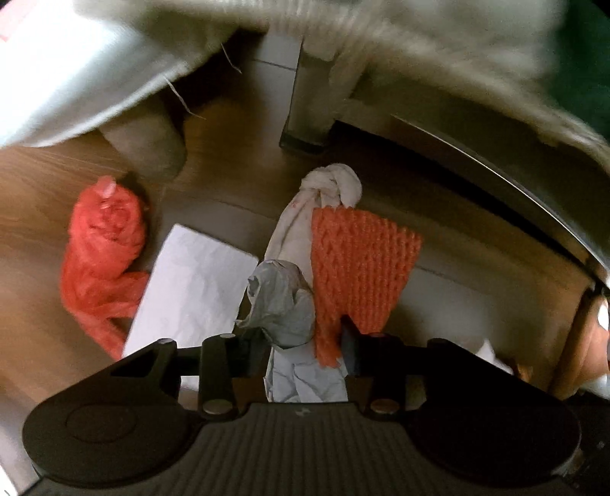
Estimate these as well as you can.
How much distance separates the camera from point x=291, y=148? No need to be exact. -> Roughly 23 cm.
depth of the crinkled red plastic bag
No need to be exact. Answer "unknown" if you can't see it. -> Roughly 18 cm.
